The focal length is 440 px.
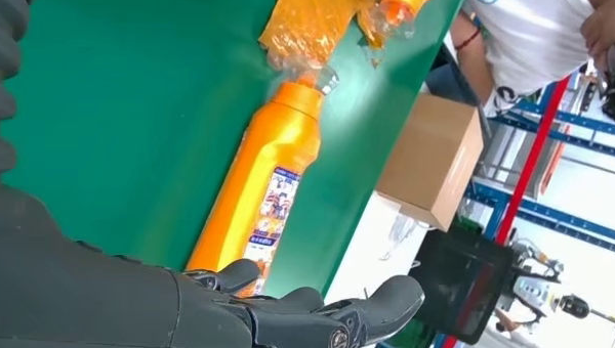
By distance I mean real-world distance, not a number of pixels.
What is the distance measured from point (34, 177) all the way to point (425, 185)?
0.596 metres

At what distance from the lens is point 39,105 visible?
0.287 metres

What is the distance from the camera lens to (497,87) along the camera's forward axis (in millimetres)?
979

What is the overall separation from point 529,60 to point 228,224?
739 mm

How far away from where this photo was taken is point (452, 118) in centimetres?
76.7

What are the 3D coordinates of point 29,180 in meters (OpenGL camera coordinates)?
(-0.186, -0.005, -0.296)

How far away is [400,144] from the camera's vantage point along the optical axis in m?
0.786

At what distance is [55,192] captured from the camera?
1.030ft

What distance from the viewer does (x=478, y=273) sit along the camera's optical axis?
1.783 metres

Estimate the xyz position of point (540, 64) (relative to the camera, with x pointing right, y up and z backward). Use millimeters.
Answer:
(457, 214, -861)

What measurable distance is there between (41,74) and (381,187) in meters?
0.587

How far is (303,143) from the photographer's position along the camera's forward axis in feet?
1.402

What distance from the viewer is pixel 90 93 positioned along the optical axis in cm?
31.1

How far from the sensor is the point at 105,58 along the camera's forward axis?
0.312 metres

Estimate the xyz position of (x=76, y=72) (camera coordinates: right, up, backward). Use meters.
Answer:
(-0.155, 0.068, -0.299)
